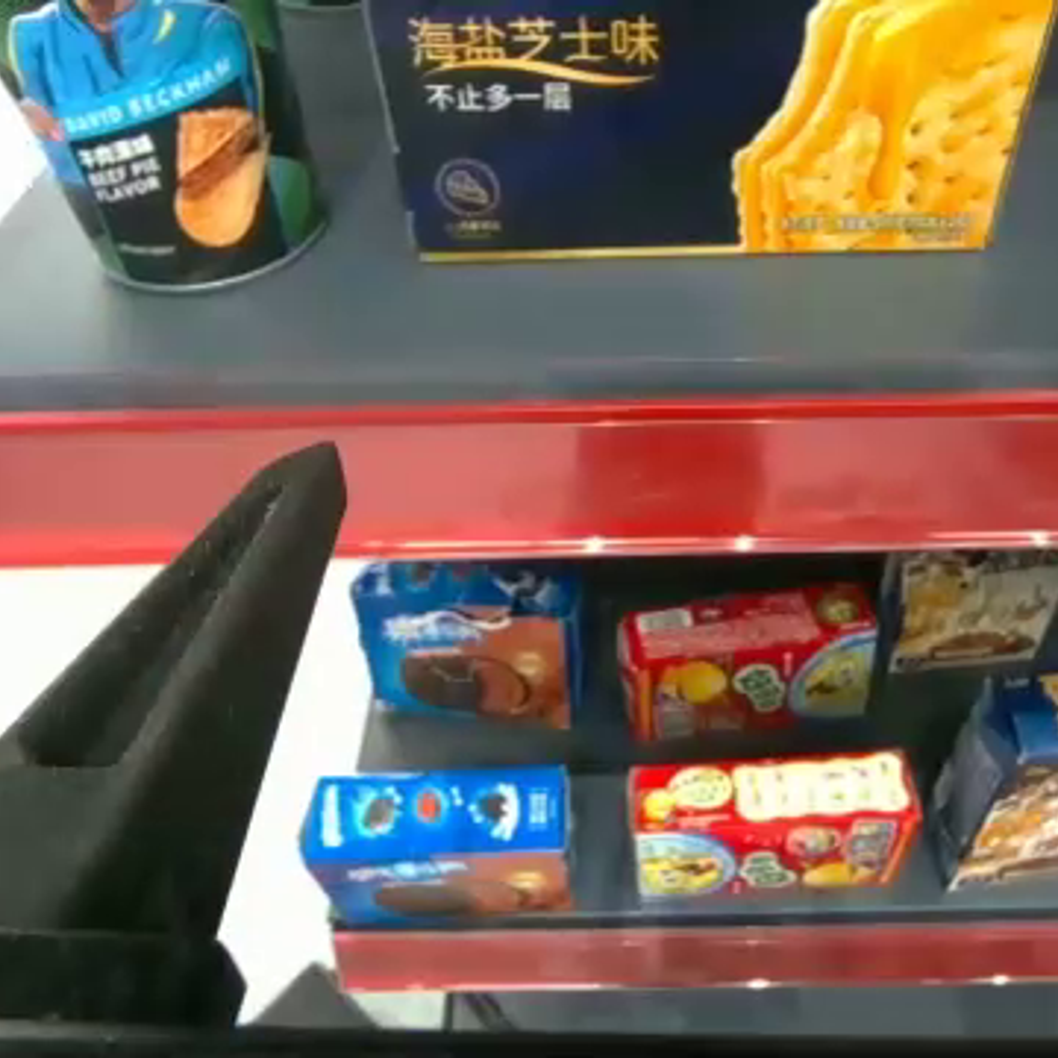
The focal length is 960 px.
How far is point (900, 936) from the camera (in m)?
0.563
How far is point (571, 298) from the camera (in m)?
0.276
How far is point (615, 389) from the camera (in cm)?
25.8
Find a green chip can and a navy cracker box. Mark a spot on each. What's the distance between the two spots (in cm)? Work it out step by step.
Green chip can: pixel (171, 133), depth: about 24.8 cm
Navy cracker box: pixel (712, 119), depth: about 25.8 cm
Gap across the image: about 14.2 cm
Depth gap = 25.8 - 24.8 = 1.0 cm
Total distance = sqrt(gap across the image^2 + depth gap^2) = sqrt(14.2^2 + 1.0^2) = 14.2 cm
